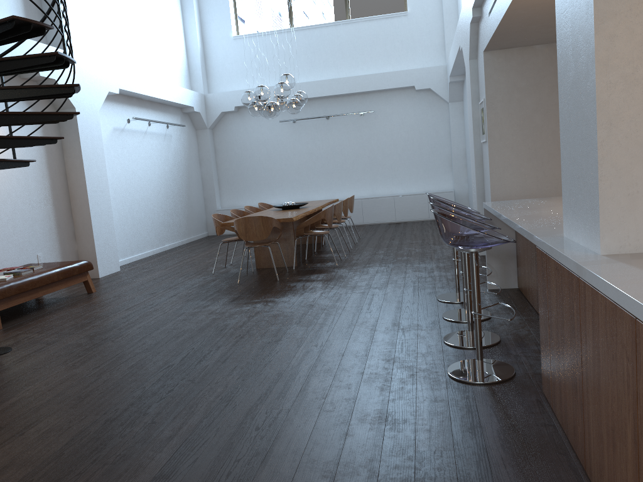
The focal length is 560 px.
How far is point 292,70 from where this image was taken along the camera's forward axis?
13.0 m

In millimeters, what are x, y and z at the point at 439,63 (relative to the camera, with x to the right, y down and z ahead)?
(2635, -3964, 12399)

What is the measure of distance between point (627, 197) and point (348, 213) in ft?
34.7

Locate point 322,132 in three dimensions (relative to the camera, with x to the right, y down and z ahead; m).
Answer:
(0.02, -2.56, 13.06)

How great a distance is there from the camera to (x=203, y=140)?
43.6ft

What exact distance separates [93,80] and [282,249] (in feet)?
13.3

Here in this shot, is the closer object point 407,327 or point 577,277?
point 577,277

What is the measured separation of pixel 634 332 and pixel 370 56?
11917 mm

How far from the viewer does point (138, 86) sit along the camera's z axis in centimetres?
1005

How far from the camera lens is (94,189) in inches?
334

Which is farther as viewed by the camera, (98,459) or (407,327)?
(407,327)

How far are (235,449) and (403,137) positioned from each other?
10.9m

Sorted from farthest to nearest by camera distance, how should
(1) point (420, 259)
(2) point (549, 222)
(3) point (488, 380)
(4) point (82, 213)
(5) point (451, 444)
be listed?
(4) point (82, 213) > (1) point (420, 259) > (2) point (549, 222) > (3) point (488, 380) > (5) point (451, 444)

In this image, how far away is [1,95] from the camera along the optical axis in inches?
183

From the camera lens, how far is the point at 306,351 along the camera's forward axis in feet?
13.4

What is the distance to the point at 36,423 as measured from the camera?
3232mm

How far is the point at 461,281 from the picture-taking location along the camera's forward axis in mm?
5964

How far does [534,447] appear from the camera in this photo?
2472mm

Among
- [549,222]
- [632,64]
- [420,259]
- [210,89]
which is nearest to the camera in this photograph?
[632,64]

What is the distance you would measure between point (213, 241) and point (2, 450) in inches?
370

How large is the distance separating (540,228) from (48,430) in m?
3.01

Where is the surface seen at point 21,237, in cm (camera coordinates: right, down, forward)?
(-394, -5, 730)

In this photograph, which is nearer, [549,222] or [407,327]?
[549,222]
